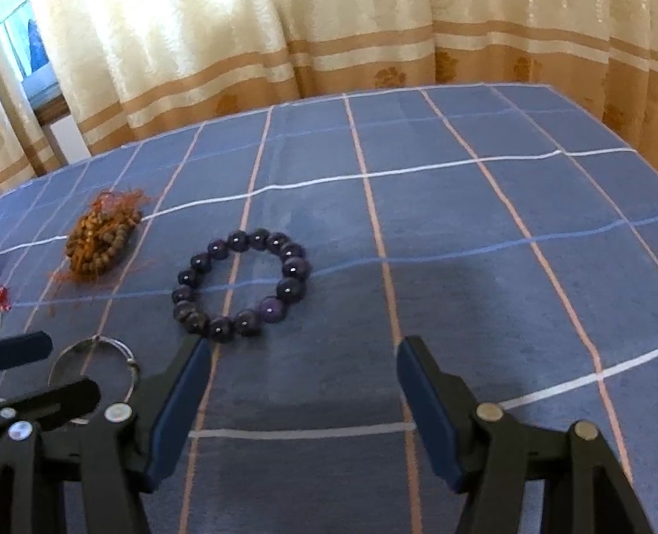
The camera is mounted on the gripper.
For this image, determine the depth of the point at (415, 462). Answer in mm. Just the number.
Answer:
121
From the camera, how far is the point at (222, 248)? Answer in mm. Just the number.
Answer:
222
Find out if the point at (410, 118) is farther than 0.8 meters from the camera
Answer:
no
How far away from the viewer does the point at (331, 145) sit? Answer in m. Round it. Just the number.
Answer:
0.31
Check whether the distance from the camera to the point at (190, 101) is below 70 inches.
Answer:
yes
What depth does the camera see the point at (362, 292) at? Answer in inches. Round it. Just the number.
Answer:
7
